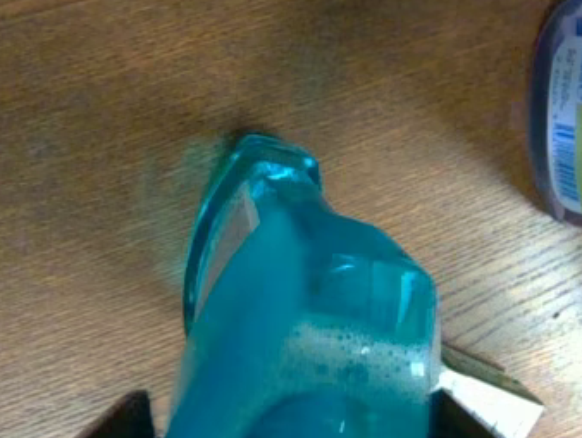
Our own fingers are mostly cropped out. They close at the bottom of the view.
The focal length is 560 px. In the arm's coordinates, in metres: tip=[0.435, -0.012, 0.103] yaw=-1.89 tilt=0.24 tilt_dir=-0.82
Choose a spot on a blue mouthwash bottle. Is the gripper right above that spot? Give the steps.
Blue mouthwash bottle: pixel (297, 435)
Spot straight below the gripper: (255, 235)
Error right in the picture ~ 0.000 m
Error up in the picture ~ 0.010 m (measured parallel to the ground, though from here the point appears below the landing spot)
Picture right, in the arm's axes = (cos(yaw), sin(yaw)) = (cos(-1.89), sin(-1.89)) = (-0.314, -0.949)
Picture up, in the arm's axes = (-sin(yaw), cos(yaw)) = (0.949, -0.314)
Move = error right * picture right + error up * picture up = 0.000 * (-0.314, -0.949) + 0.010 * (0.949, -0.314) = (0.009, -0.003) m
New position = tip + move = (0.435, -0.012) + (0.009, -0.003) = (0.444, -0.015) m
Distance to move = sqrt(0.009**2 + (-0.003)**2) = 0.009 m
Lined up (within 0.02 m)? 0.009 < 0.02, so yes
